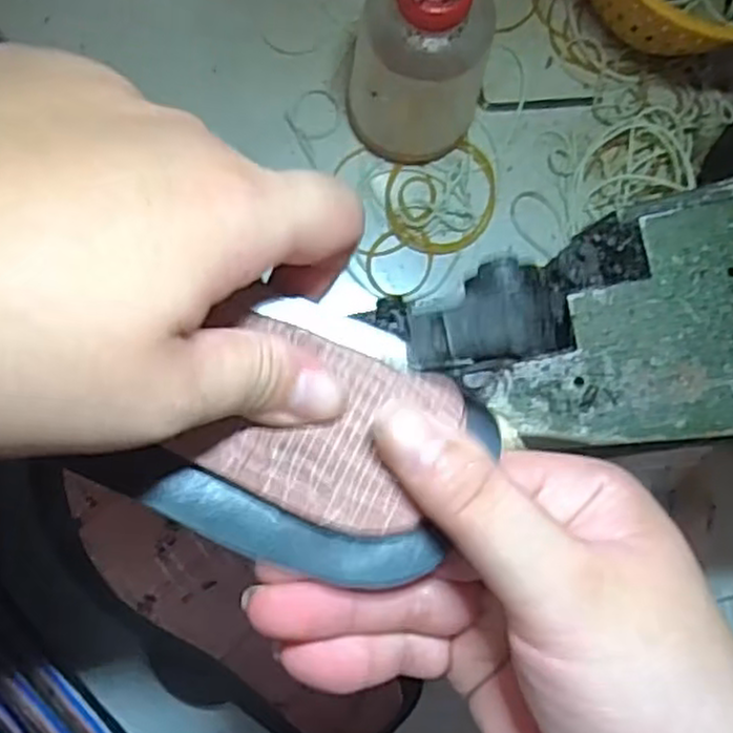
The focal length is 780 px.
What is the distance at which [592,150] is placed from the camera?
0.403 metres

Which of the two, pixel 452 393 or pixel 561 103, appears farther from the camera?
pixel 561 103

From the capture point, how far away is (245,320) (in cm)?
20.1

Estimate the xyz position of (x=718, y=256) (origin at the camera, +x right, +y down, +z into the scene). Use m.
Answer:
(0.099, -0.031, 0.221)

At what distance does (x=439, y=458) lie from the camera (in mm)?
189

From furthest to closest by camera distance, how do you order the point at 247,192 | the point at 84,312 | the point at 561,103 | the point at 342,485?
the point at 561,103 > the point at 342,485 > the point at 247,192 > the point at 84,312

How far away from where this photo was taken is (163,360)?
14.9 centimetres

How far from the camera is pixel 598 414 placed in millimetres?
217

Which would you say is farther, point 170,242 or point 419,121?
point 419,121

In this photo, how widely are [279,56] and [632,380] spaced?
0.891 ft

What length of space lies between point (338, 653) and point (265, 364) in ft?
0.256

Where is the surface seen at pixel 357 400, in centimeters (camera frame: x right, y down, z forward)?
(-0.2, 0.9, 20.3)

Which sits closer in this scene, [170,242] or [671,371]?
[170,242]

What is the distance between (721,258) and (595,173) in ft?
0.638

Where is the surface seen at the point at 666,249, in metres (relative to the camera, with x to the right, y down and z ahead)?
(0.084, -0.033, 0.220)

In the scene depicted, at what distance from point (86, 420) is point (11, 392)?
0.016 metres

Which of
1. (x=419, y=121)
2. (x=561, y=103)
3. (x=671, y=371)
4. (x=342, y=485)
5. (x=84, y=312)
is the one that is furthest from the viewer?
(x=561, y=103)

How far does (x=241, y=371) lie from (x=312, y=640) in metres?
0.072

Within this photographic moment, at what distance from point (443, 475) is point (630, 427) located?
0.063 metres

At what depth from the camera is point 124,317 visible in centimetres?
13.8

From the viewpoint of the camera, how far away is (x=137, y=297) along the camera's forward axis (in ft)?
0.457

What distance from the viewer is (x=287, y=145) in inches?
15.56

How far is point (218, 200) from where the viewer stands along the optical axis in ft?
0.503
